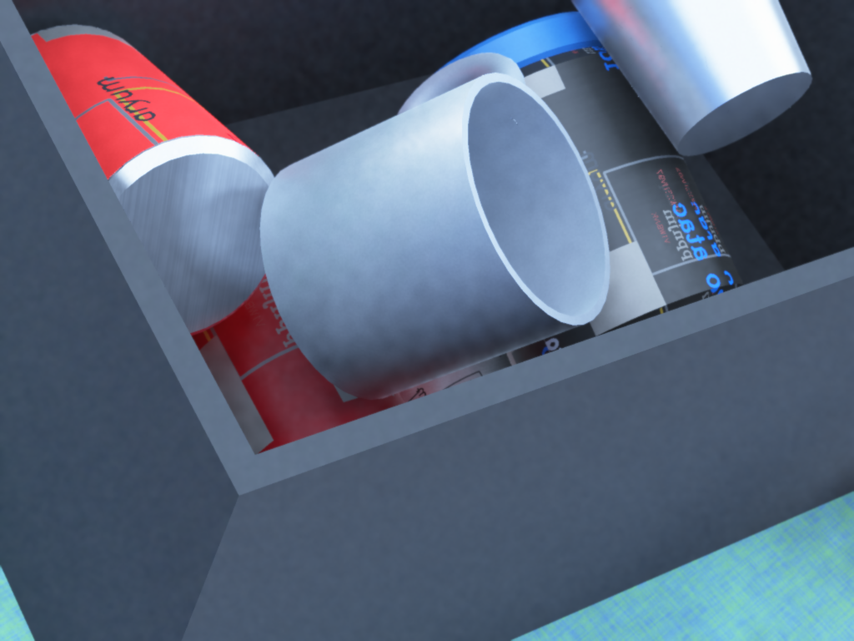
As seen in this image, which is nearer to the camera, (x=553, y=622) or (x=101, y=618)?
(x=101, y=618)

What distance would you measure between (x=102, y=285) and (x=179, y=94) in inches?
6.43

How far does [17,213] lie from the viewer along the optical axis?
1.656ft

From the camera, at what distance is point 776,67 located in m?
0.598

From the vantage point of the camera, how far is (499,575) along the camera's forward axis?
0.589 meters

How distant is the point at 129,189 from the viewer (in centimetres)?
56.5

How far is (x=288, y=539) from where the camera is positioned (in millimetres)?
462

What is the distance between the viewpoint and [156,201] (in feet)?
1.877

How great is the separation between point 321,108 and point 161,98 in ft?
0.639

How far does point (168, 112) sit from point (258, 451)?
0.120m

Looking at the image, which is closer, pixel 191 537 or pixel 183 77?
pixel 191 537

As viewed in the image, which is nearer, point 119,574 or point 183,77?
point 119,574

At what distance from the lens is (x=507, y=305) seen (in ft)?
1.798

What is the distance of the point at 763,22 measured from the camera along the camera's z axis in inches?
23.69

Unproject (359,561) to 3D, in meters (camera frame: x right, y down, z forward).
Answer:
(-0.019, 0.067, 0.505)

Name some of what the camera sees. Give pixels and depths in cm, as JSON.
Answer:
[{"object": "mug", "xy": [422, 240], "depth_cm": 54.6}]

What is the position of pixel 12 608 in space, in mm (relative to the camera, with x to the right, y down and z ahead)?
(-144, 99, 626)

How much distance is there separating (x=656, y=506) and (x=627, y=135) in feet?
0.423
